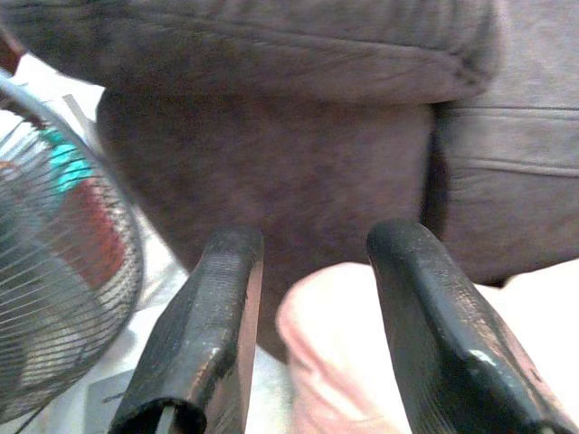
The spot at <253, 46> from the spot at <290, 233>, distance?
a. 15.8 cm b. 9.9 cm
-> a
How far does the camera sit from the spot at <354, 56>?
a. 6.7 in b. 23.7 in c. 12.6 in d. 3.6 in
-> a
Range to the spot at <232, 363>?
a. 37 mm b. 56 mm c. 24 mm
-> b
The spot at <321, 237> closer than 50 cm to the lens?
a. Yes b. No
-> a
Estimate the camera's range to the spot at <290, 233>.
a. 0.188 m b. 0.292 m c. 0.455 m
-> b
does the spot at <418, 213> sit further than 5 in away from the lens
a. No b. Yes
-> b
